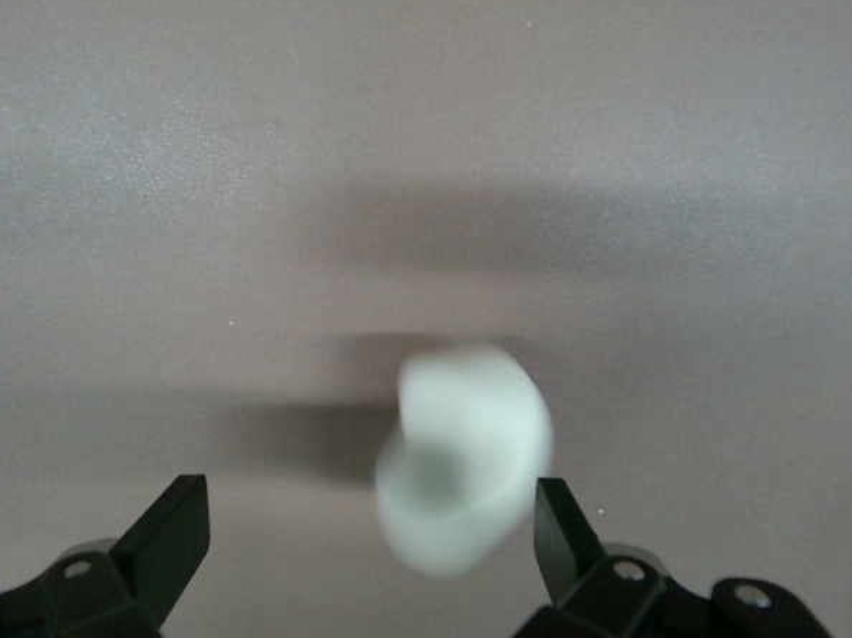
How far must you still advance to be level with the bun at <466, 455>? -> 5.3 centimetres
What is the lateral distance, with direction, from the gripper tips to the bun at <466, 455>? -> 3.4 centimetres right
